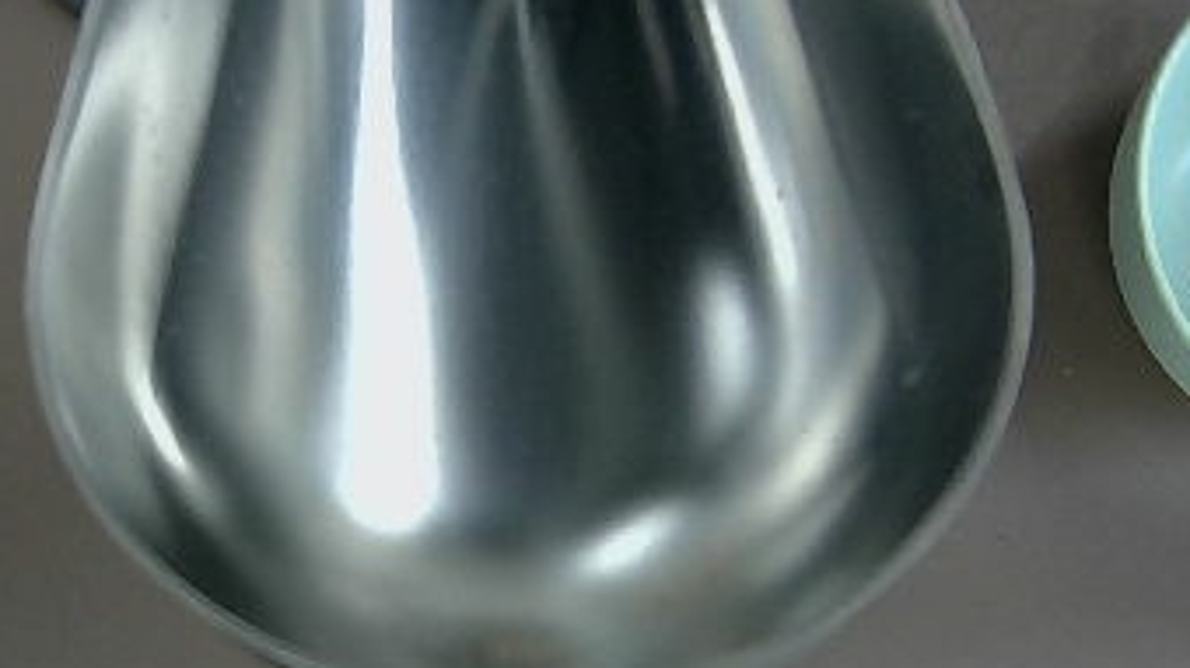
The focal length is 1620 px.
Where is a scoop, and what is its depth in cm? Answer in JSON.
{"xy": [530, 267], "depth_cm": 15.6}
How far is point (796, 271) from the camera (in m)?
0.155
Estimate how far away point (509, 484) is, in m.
0.151
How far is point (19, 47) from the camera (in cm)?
43.2
